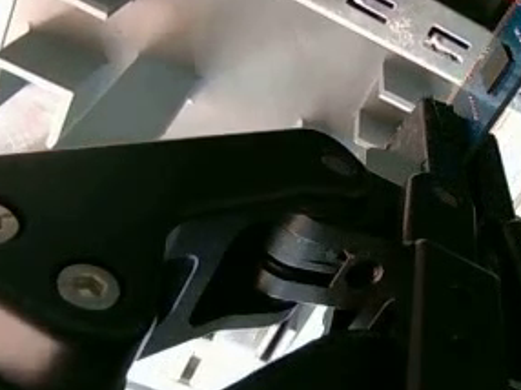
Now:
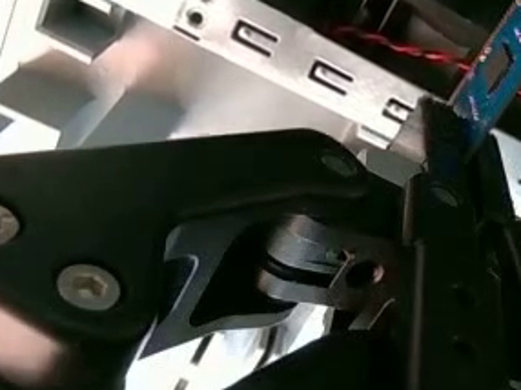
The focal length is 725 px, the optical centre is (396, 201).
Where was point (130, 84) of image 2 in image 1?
[144, 47]
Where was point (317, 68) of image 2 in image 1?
out of view
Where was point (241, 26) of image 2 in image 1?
out of view
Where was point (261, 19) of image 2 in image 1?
out of view
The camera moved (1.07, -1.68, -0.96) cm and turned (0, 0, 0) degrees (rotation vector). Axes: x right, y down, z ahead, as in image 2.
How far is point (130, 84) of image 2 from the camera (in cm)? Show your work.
Match in image 1: (144, 47)
Lens distortion: small
Without the rotation = (144, 47) rotated by (0, 0, 0) degrees = (144, 47)
Parallax in y = 47 − 84 = -37 px
Pixels from centre = 47 − 201 = -154 px
Depth = (focal length × move down − pixels from centre × move ahead) ÷ parallax = (725 × (-1.68) − (-154) × (-0.96)) ÷ (-37) = (-1218 − 147.84) ÷ (-37) = -1365.84 ÷ (-37) = 36.9 cm
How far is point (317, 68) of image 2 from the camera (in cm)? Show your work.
Match in image 1: out of view, so can't triangulate
Depth ≈ 19.0 cm
